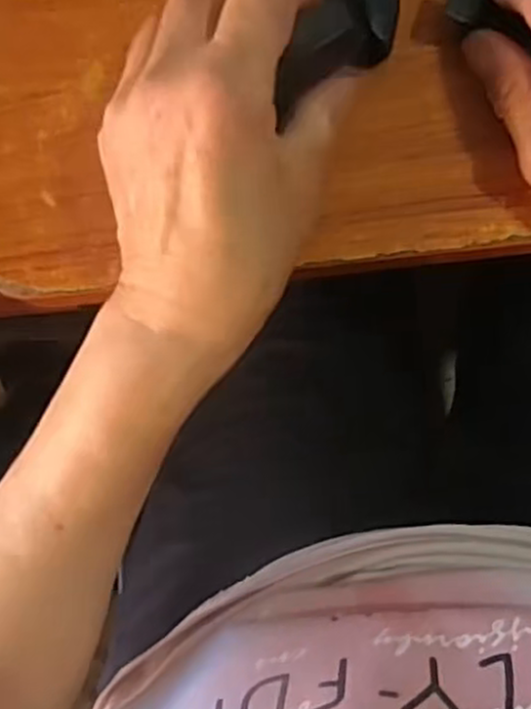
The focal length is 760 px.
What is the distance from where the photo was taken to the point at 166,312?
0.911 ft

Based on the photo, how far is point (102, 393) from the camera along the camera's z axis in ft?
0.93

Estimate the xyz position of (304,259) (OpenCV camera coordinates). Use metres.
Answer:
(0.018, -0.040, 0.329)

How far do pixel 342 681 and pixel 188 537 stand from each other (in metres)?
0.20

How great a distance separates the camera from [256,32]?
26.4 centimetres

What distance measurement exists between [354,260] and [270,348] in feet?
0.47

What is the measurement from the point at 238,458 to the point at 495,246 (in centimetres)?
20.9

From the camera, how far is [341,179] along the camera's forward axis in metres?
0.33

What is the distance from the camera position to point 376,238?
33.1cm

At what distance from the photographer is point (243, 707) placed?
25.9cm

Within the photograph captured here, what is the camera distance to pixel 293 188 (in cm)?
28.1

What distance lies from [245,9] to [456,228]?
127 millimetres

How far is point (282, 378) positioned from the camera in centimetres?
47.1

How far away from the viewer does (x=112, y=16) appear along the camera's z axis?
0.34 m

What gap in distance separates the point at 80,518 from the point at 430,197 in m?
0.20

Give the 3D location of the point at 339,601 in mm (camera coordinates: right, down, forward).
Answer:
(33, 110, 326)

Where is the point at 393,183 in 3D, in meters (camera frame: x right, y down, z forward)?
(0.057, -0.074, 0.335)
